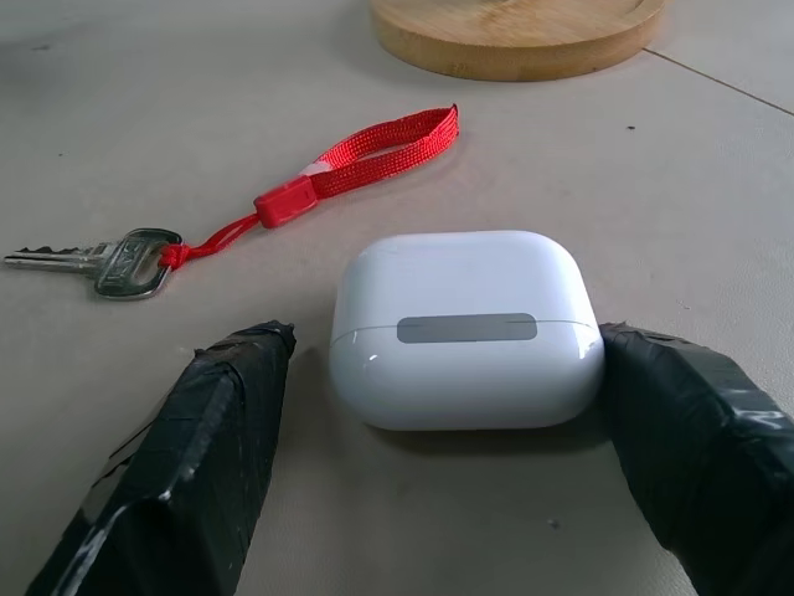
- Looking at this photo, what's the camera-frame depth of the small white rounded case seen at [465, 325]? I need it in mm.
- 86 mm
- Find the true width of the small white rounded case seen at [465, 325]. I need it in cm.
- 4.8 cm
